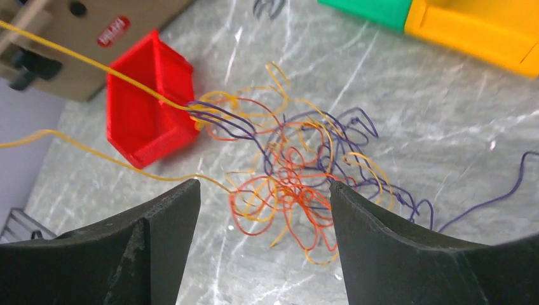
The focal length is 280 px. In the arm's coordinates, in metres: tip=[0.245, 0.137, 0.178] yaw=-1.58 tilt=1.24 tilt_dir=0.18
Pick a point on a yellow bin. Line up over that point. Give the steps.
Yellow bin: at (487, 28)
Spot straight below the gripper: (347, 214)
Gap right in the image ≈ 0.143 m
Gap up in the image ≈ 0.141 m
Image right, in the arm's axes = (cos(yaw), sin(yaw)) = (cos(-1.58), sin(-1.58)) = (-0.009, -1.000)
Image up, in the arm's axes = (-sin(yaw), cos(yaw)) = (1.000, -0.009)
Move = gap right · image right + gap up · image up = 0.143 · (-0.009, -1.000) + 0.141 · (1.000, -0.009) = (0.140, -0.144) m
Goal = tip + move = (0.245, 0.137) + (0.140, -0.144) = (0.385, -0.007) m
Distance to move = √(0.140² + (-0.144)²) = 0.201 m
Lined up already (within 0.02 m)? 0.201 ≥ 0.02, so no
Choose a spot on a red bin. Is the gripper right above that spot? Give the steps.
Red bin: at (150, 128)
Spot straight below the gripper: (347, 214)
Gap right in the image ≈ -0.321 m
Gap up in the image ≈ 0.156 m
Image right, in the arm's axes = (cos(yaw), sin(yaw)) = (cos(-1.58), sin(-1.58)) = (-0.009, -1.000)
Image up, in the arm's axes = (-sin(yaw), cos(yaw)) = (1.000, -0.009)
Move = gap right · image right + gap up · image up = -0.321 · (-0.009, -1.000) + 0.156 · (1.000, -0.009) = (0.159, 0.320) m
Goal = tip + move = (0.245, 0.137) + (0.159, 0.320) = (0.404, 0.457) m
Distance to move = √(0.159² + 0.320²) = 0.357 m
Lined up (within 0.02 m)? 0.357 ≥ 0.02, so no
